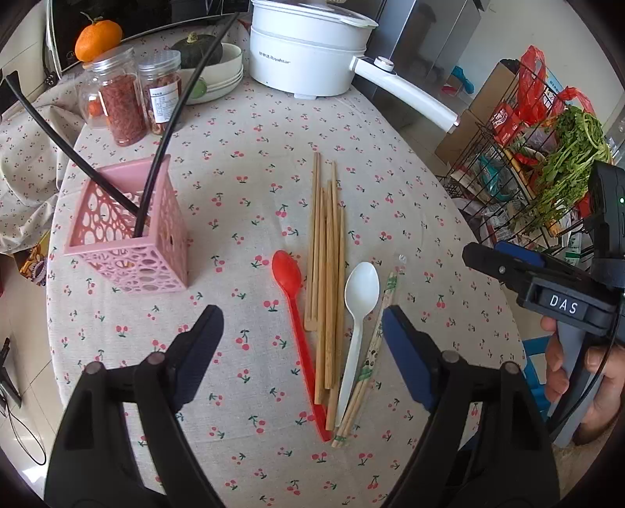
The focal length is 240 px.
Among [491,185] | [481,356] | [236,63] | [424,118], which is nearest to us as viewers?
[481,356]

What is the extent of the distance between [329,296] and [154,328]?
0.548 feet

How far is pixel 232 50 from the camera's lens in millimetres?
312

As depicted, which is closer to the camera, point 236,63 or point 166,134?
point 166,134

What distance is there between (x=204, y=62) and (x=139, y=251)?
0.434ft

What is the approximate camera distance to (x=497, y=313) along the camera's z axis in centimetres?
24.9

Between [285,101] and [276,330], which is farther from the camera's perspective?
[285,101]

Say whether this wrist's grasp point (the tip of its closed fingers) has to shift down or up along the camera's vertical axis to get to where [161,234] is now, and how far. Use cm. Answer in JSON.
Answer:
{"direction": "up", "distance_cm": 4.2}

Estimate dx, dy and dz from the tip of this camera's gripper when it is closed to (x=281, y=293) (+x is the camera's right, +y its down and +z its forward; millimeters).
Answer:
(-19, 10, 91)

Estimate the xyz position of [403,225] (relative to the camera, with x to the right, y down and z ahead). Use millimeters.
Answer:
(131, -26, 291)

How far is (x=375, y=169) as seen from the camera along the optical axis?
1.092ft

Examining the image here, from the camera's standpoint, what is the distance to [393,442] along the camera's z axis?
16.2cm

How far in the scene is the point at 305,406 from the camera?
17.4cm

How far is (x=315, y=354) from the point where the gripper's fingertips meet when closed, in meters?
0.09

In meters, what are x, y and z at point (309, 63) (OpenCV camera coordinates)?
(0.012, -0.296, 0.309)

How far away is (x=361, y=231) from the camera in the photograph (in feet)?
0.90

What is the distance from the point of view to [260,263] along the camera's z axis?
0.757ft

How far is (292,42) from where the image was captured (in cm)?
27.4

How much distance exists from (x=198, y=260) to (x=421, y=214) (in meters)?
0.29

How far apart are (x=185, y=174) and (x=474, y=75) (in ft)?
8.68

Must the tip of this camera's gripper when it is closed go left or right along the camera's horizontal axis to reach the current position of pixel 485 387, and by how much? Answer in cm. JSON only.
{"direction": "right", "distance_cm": 6.3}

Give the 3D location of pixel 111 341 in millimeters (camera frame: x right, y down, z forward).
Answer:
(-180, 91, 160)

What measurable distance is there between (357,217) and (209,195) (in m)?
0.17

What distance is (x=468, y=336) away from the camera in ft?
0.74

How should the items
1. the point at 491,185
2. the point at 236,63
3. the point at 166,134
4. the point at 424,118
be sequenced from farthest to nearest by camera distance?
the point at 424,118, the point at 491,185, the point at 236,63, the point at 166,134

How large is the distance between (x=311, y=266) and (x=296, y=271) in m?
0.02

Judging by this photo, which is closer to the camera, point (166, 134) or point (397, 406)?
point (166, 134)
